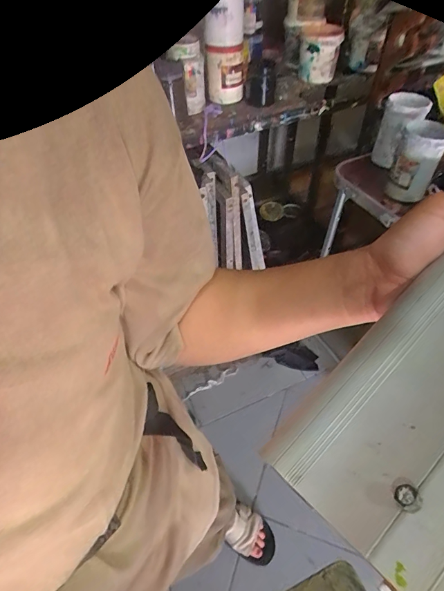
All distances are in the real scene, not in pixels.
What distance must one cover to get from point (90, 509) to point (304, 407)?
1138 mm

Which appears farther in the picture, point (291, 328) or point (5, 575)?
point (291, 328)

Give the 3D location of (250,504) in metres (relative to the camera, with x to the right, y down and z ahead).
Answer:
(0.081, 0.591, 1.086)

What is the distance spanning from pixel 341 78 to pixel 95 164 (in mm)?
1293

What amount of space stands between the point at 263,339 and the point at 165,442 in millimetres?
153

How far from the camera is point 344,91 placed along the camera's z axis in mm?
1226

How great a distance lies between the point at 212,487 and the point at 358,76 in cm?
120.6

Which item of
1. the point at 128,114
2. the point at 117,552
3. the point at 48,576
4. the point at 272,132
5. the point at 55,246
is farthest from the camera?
the point at 272,132

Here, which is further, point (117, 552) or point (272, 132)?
point (272, 132)

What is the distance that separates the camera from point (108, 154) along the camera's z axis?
17.6cm

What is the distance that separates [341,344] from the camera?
129.9 cm

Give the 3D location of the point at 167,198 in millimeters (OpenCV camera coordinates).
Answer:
(-31, -56, 220)

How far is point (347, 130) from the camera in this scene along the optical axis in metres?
1.30

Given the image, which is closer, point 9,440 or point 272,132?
point 9,440

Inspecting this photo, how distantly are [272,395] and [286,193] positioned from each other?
3.152 ft

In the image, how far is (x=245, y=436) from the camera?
1257 mm

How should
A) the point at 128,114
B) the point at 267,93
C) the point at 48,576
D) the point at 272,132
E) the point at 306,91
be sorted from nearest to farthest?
the point at 128,114, the point at 48,576, the point at 267,93, the point at 306,91, the point at 272,132

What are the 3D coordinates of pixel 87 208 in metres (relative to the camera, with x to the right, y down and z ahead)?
(-0.060, -0.039, 0.173)

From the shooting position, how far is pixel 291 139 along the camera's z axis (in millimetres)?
1680

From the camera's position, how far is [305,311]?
0.27 metres

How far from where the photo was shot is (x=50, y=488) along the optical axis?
0.21 meters

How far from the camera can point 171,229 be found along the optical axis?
0.24 metres

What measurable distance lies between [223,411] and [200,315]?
105.5 cm
